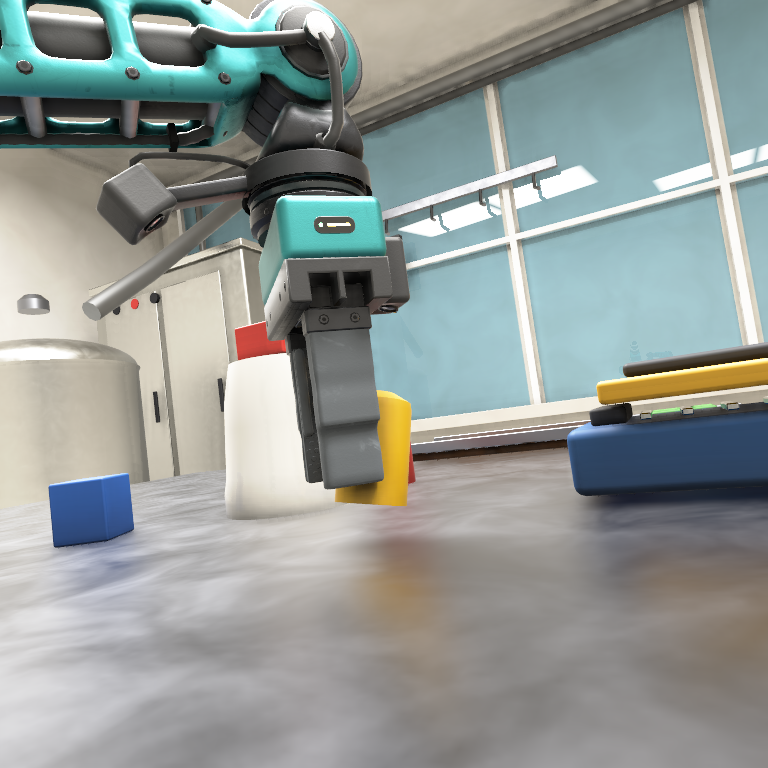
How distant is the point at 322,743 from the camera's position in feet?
0.359

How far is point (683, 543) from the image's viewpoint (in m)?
0.213

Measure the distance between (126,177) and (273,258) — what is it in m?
0.072

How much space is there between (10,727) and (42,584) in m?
0.185

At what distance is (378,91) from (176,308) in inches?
86.94

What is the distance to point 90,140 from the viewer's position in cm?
26.9

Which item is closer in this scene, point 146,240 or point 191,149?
point 191,149

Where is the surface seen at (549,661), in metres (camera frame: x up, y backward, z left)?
(-0.066, -0.131, -0.039)

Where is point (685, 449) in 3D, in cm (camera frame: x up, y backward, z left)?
(-3.4, -28.6, -15.6)

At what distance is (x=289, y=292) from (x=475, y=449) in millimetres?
489

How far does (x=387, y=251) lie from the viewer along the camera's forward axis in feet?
0.956

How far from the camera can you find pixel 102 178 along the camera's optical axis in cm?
466.4

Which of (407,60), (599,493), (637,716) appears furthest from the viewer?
(407,60)

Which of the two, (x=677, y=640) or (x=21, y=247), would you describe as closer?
(x=677, y=640)

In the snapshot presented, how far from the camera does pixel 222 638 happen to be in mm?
176

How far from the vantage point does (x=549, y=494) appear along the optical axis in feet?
1.197

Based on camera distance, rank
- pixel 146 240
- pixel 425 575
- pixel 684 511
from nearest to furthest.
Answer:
pixel 425 575, pixel 684 511, pixel 146 240

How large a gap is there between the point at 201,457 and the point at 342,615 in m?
3.393

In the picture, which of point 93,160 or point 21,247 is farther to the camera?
point 93,160

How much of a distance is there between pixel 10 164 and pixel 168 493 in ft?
14.224

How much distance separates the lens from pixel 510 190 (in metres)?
3.693

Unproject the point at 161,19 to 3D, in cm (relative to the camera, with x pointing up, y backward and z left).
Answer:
(207.7, -314.1, 126.8)

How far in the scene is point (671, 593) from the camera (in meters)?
0.164
